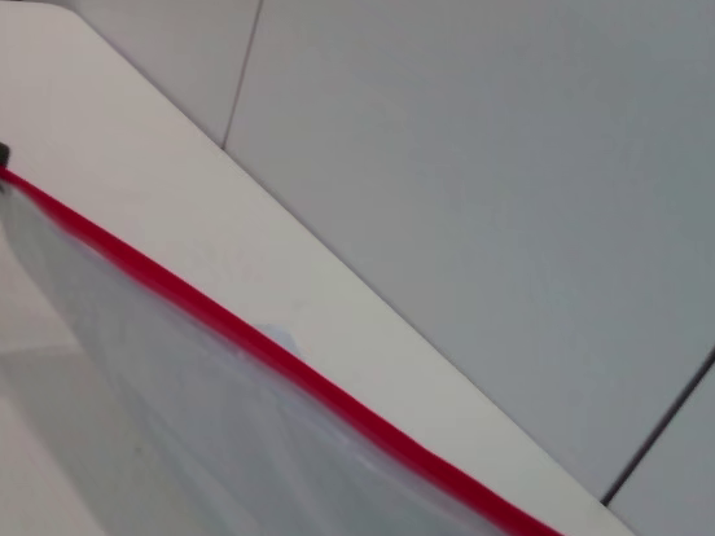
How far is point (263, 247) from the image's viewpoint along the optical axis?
52.7 centimetres

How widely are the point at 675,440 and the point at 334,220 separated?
26.2 cm

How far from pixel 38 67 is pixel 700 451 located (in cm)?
54.7

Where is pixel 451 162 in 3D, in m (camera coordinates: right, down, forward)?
(0.056, -0.063, 0.468)

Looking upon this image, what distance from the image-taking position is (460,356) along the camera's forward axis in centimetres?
49.2

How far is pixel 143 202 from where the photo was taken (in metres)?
0.522

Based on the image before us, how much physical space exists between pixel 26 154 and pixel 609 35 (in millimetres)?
371

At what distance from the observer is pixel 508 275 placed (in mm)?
453

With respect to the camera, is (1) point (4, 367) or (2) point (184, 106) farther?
(2) point (184, 106)

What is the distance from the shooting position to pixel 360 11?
1.621 ft

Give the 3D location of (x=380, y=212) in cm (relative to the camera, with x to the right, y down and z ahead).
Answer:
(1.5, -3.7, 51.8)

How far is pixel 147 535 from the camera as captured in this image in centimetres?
32.4

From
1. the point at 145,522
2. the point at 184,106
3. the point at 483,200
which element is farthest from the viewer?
the point at 184,106

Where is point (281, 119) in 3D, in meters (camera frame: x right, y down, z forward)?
(-0.055, -0.108, 0.569)

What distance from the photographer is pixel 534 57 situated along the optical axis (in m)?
0.416

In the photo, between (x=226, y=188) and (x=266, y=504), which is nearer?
(x=266, y=504)

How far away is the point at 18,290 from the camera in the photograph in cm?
41.4

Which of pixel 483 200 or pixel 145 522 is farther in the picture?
pixel 483 200

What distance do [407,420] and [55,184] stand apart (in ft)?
0.886

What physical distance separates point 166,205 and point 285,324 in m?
0.130

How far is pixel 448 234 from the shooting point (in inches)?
18.91

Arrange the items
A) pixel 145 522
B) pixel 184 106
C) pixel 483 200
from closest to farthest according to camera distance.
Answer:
1. pixel 145 522
2. pixel 483 200
3. pixel 184 106

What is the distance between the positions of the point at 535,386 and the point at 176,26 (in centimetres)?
40.7
